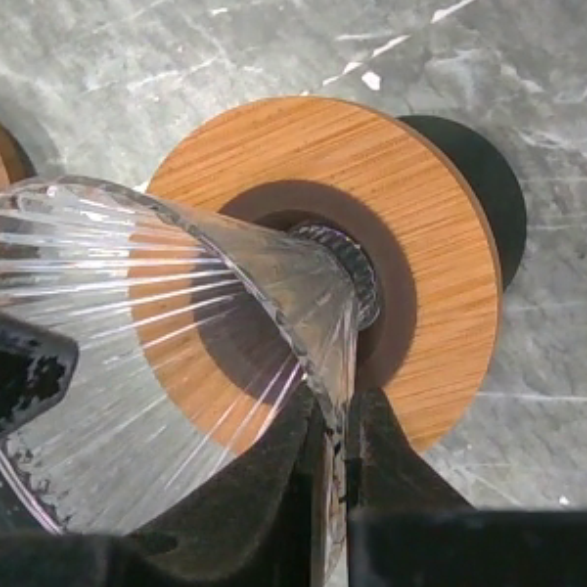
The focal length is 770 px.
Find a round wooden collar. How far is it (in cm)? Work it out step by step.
Location: (419, 261)
Edges: (229, 111), (490, 359)
Size in pixels = √((490 - 229)² + (359 - 111)²) = 360 px
Physical size ≈ 8.8 cm
Depth = focal length · physical size / size in pixels = 770 · 8.8 / 360 = 18.8 cm
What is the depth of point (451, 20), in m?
0.308
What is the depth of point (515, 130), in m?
0.312
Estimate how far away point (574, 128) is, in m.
0.305
